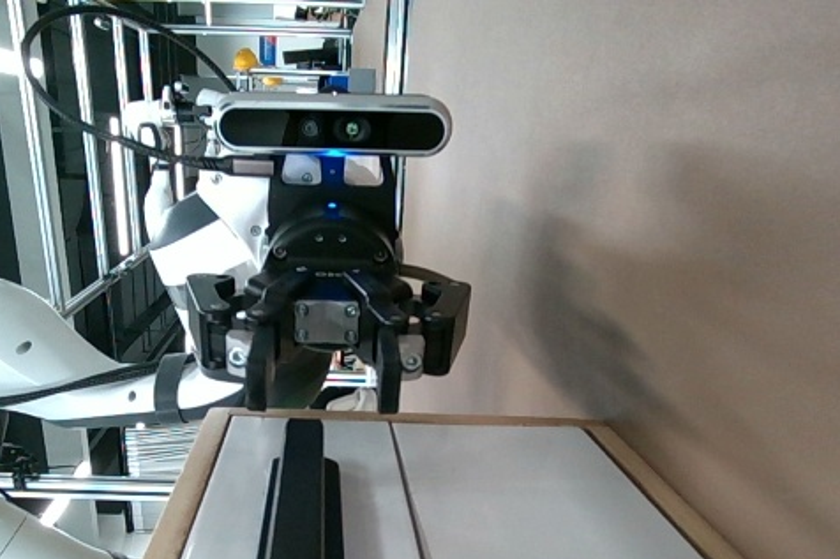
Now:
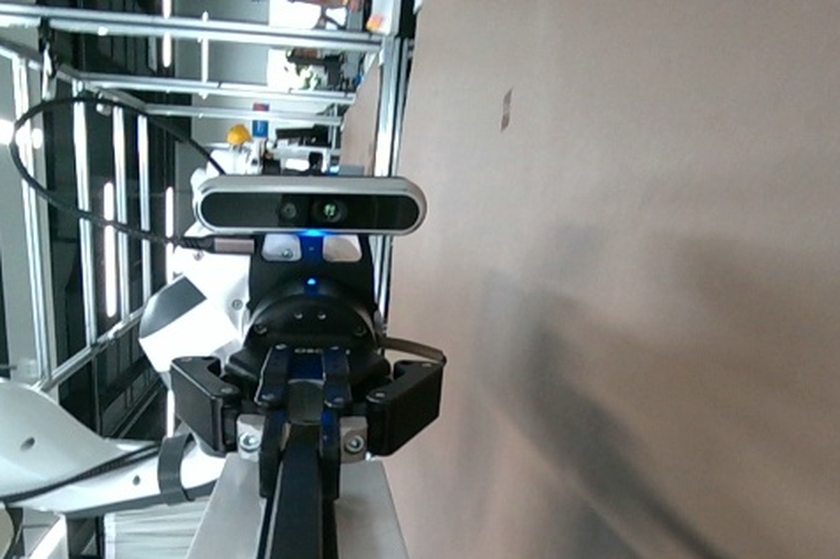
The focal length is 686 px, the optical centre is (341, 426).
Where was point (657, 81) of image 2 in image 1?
out of view
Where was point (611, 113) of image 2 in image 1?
out of view
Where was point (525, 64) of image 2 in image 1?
out of view
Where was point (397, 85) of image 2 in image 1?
out of view
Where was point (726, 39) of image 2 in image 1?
out of view
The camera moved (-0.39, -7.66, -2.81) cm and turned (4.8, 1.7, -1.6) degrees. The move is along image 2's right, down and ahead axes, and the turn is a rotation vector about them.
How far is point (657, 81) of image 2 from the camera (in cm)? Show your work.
In image 1: out of view, so can't triangulate
Depth ≈ 31.9 cm
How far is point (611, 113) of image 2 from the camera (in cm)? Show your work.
In image 1: out of view, so can't triangulate
Depth ≈ 36.7 cm
